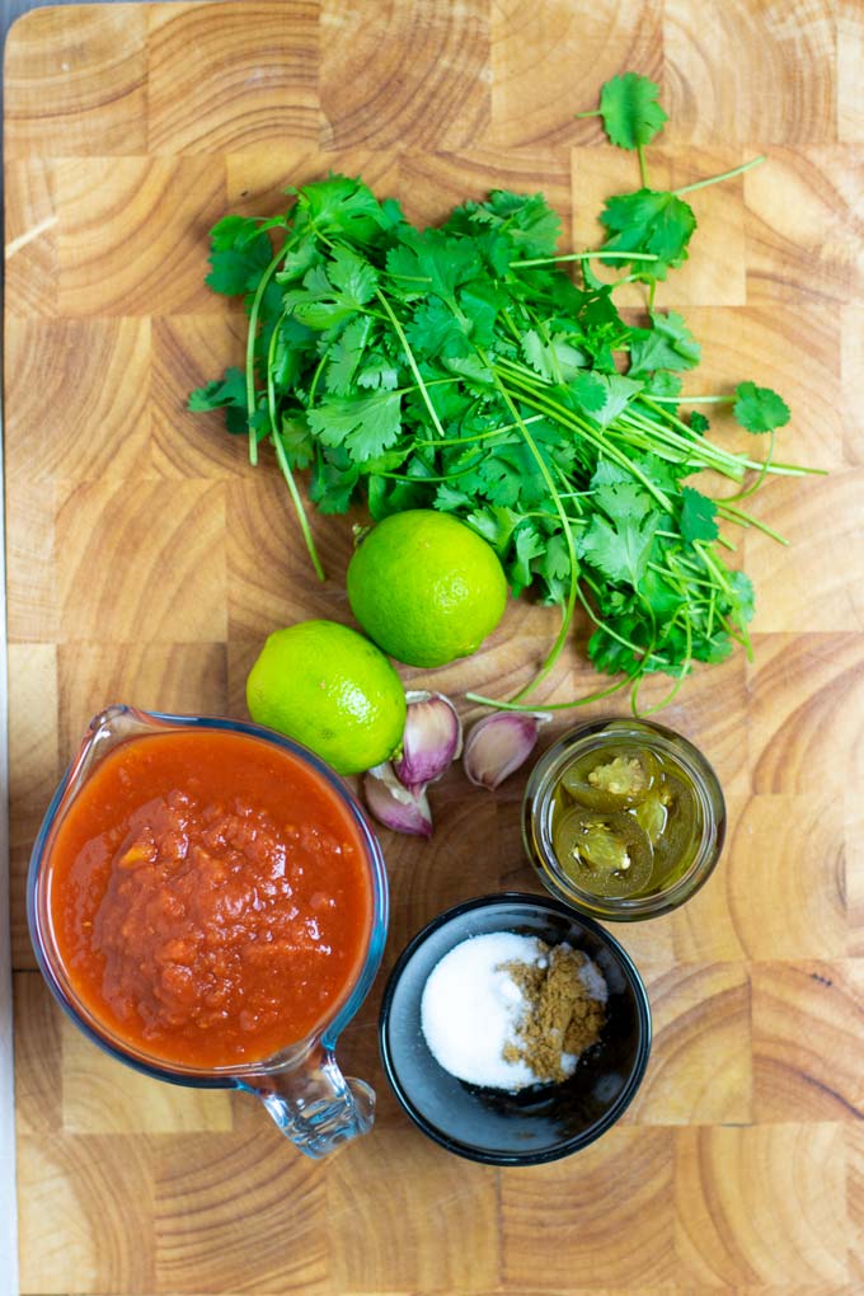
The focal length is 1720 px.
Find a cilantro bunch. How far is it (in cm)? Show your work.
Position in the image: (506, 395)
Opposite edges: (225, 219), (749, 582)
Apparent size = √((749 − 225)² + (582 − 219)²) = 637 px
Actual size ≈ 21.5 cm
Distance from the camera = focal length × actual size ÷ apparent size = 1720 × 21.5 ÷ 637 = 58.1 cm
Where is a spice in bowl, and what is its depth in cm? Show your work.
Position in the image: (512, 1010)
Opposite edges: (421, 1018), (605, 1001)
Apparent size = √((605 − 421)² + (1018 − 1001)²) = 185 px
Actual size ≈ 6.3 cm
Distance from the camera = focal length × actual size ÷ apparent size = 1720 × 6.3 ÷ 185 = 58.6 cm
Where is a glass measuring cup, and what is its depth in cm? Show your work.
Position in the image: (291, 1066)
Opposite edges: (85, 736), (342, 1141)
Apparent size = √((342 − 85)² + (1141 − 736)²) = 480 px
Actual size ≈ 15.3 cm
Distance from the camera = focal length × actual size ÷ apparent size = 1720 × 15.3 ÷ 480 = 54.8 cm
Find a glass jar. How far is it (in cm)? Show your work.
Position in the image: (682, 853)
Opposite edges: (535, 768), (712, 865)
Apparent size = √((712 − 535)² + (865 − 768)²) = 202 px
Actual size ≈ 6.7 cm
Distance from the camera = focal length × actual size ÷ apparent size = 1720 × 6.7 ÷ 202 = 57.0 cm
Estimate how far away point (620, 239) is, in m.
0.598
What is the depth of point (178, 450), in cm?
61.2
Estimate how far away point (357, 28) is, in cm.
60.6
